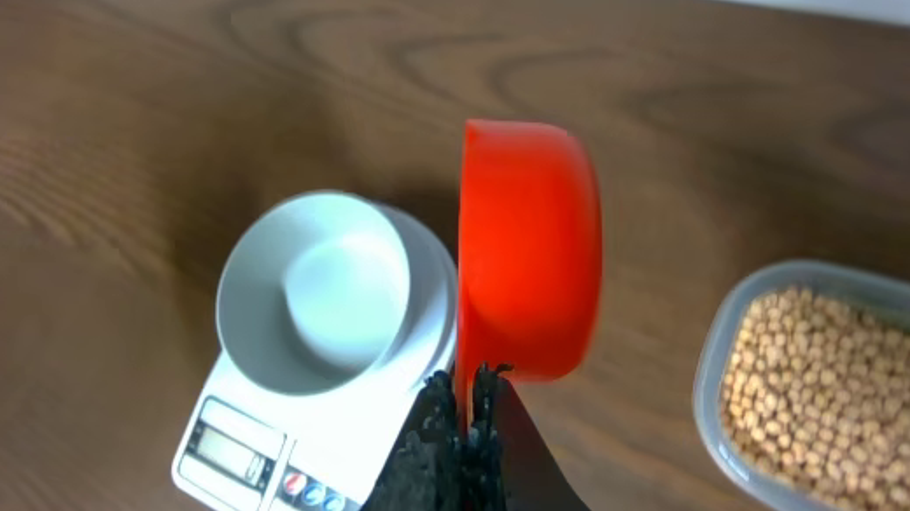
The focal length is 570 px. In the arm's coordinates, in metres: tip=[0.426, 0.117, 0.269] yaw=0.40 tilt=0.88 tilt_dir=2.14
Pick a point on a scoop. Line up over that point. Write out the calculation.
Scoop: at (531, 224)
Where the gripper would land: (543, 473)
Offset right in the image ≈ 0.016 m (as if seen from straight overhead; perspective puts the point's pixel left of the landing spot)
Offset up in the image ≈ 0.036 m
Image right, in the arm's axes = (cos(yaw), sin(yaw)) = (cos(0.40), sin(0.40)) = (0.921, 0.389)
Image up, in the arm's axes = (-sin(yaw), cos(yaw)) = (-0.389, 0.921)
Move = offset right × image right + offset up × image up = 0.016 × (0.921, 0.389) + 0.036 × (-0.389, 0.921) = (0.001, 0.039) m
Goal = tip + move = (0.426, 0.117) + (0.001, 0.039) = (0.427, 0.156) m
Length of the move = √(0.001² + 0.039²) = 0.039 m
Lined up before moving (within 0.02 m)? 0.039 ≥ 0.02, so no
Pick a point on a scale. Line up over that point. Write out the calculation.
Scale: at (282, 454)
Where the gripper would land: (543, 473)
Offset right in the image ≈ -0.163 m
Offset up in the image ≈ 0.010 m
Image right, in the arm's axes = (cos(yaw), sin(yaw)) = (cos(0.40), sin(0.40)) = (0.921, 0.389)
Image up, in the arm's axes = (-sin(yaw), cos(yaw)) = (-0.389, 0.921)
Move = offset right × image right + offset up × image up = -0.163 × (0.921, 0.389) + 0.010 × (-0.389, 0.921) = (-0.154, -0.054) m
Goal = tip + move = (0.426, 0.117) + (-0.154, -0.054) = (0.272, 0.063) m
Length of the move = √((-0.154)² + (-0.054)²) = 0.163 m
Lined up before moving (within 0.02 m)? 0.163 ≥ 0.02, so no
